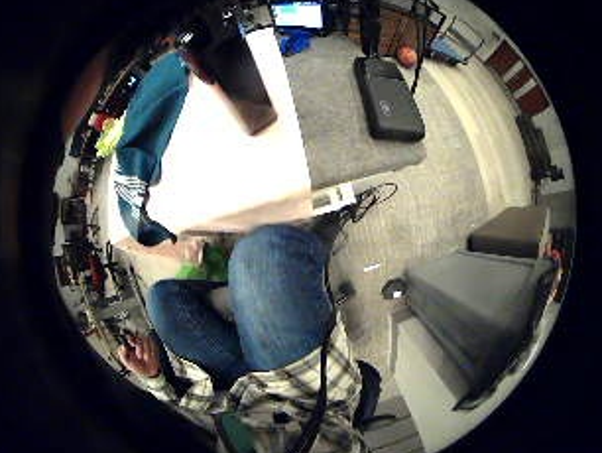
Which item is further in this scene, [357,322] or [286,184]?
[357,322]

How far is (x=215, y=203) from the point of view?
180mm

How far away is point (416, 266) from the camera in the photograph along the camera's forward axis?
2.292ft

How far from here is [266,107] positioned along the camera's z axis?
13.2 centimetres

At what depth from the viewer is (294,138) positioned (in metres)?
0.16

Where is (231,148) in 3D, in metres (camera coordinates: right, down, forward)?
(-0.095, -0.103, 0.173)

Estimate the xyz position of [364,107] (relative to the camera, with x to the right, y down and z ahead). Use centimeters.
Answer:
(8.5, -15.8, 15.0)

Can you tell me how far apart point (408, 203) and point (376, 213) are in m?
0.20

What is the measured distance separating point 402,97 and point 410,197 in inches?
30.22

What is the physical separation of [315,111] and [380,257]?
806 millimetres

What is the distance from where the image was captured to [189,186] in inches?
7.33

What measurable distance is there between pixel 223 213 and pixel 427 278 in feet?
2.68

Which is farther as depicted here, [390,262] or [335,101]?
[390,262]

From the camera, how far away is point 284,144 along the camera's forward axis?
6.47 inches

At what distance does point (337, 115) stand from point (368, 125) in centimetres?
4.3

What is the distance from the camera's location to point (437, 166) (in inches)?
25.71

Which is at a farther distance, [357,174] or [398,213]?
[398,213]

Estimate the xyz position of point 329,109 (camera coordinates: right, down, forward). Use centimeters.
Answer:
(3.7, -15.6, 16.1)

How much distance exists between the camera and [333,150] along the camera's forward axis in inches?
6.40

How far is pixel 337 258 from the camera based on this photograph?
0.82m

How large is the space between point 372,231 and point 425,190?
42.4cm
